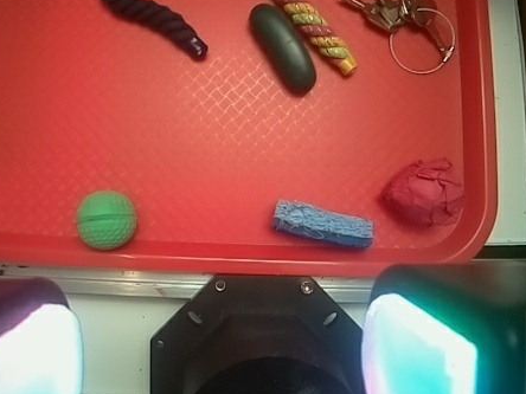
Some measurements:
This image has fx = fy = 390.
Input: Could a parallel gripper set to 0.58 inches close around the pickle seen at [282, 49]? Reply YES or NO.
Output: NO
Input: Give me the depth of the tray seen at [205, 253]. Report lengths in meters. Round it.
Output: About 0.27 meters.
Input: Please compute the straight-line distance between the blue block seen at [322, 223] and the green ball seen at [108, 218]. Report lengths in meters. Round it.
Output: Roughly 0.14 meters in a straight line.
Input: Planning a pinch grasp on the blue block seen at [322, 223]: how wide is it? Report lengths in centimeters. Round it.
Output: About 2 centimeters.
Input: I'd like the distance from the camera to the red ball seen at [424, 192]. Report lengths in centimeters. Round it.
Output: About 25 centimeters from the camera.
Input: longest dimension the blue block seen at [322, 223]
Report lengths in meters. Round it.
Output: It measures roughly 0.07 meters.
